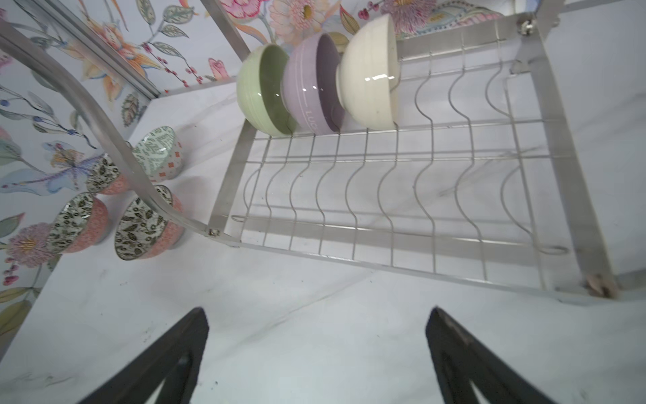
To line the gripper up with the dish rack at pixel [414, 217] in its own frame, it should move 12.2 cm to the right and 6.1 cm down.
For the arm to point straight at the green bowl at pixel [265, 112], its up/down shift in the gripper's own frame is 4.2 cm up.
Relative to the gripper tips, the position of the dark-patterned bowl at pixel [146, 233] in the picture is higher.
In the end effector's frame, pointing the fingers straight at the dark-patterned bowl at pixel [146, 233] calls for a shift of 29.5 cm to the left and 15.6 cm down.
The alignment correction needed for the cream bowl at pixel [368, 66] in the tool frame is 5.6 cm to the right and 9.0 cm up.
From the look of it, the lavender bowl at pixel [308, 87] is 24.7 cm from the camera.
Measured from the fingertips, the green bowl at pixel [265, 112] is 24.5 cm away.
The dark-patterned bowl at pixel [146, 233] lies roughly 42.8 cm from the fingertips.
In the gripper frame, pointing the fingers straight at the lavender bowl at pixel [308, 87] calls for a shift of 0.4 cm to the left and 7.1 cm up.
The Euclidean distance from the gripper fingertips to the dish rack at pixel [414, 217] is 21.3 cm.
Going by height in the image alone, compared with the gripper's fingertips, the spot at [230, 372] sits lower.
